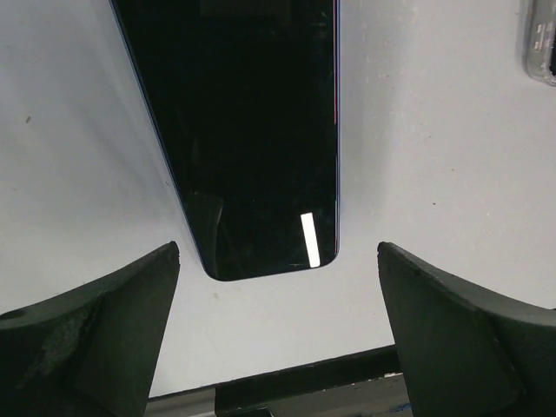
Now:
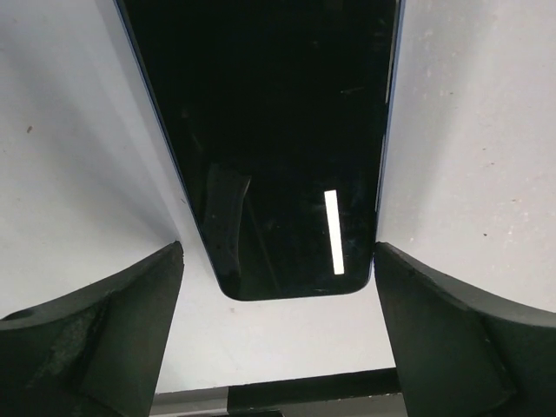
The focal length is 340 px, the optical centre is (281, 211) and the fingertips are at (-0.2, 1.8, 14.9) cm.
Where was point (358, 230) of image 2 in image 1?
[323, 200]
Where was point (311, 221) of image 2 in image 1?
[281, 195]
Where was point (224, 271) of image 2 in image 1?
[207, 251]
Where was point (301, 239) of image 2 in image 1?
[274, 212]
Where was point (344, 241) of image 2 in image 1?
[314, 213]
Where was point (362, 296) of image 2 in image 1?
[334, 268]
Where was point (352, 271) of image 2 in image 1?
[322, 243]
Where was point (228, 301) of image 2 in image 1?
[212, 285]
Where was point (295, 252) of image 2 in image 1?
[269, 226]
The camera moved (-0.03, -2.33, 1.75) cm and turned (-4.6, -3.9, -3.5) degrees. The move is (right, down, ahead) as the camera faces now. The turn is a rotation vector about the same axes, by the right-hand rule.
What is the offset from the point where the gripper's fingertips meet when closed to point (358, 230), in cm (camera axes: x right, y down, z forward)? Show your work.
In image 1: (323, 200)
Lens distortion: small
Corrected for the turn = (323, 200) rotated by (4.6, 3.9, 3.5) degrees = (348, 176)
Disparity in y = 176 - 230 = -54 px
Pixels from centre = 176 - 211 = -35 px
Depth = (focal length * move down - pixels from centre * move ahead) / disparity = (340 * (-2.33) - (-35) * 1.75) / (-54) = (-792.2 - (-61.25)) / (-54) = -730.95 / (-54) = 13.5 cm
Right of the camera = (x - centre x) * depth / focal length = (358 - 281) * 13.5 / 340 = 3.1 cm
Down from the camera = (y - centre y) * depth / focal length = (230 - 211) * 13.5 / 340 = 0.8 cm
From the fingertips = (right, down, depth) - fingertips = (3.1, 0.8, 13.5) - (-0.2, 1.8, 14.9) = (3.3, -1.0, -1.4) cm
Would closing now pinch that exact spot? maybe
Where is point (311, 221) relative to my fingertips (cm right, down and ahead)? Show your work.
In image 1: (281, 195)
Lens distortion: small
Corrected for the turn = (281, 195) rotated by (4.6, 3.9, 3.5) degrees = (306, 168)
Disparity in y = 168 - 221 = -53 px
Pixels from centre = 168 - 211 = -43 px
Depth = (focal length * move down - pixels from centre * move ahead) / disparity = (340 * (-2.33) - (-43) * 1.75) / (-53) = (-792.2 - (-75.25)) / (-53) = -716.95 / (-53) = 13.5 cm
Right of the camera = (x - centre x) * depth / focal length = (311 - 281) * 13.5 / 340 = 1.2 cm
Down from the camera = (y - centre y) * depth / focal length = (221 - 211) * 13.5 / 340 = 0.4 cm
From the fingertips = (right, down, depth) - fingertips = (1.2, 0.4, 13.5) - (-0.2, 1.8, 14.9) = (1.4, -1.4, -1.4) cm
Would closing now pinch that exact spot? no
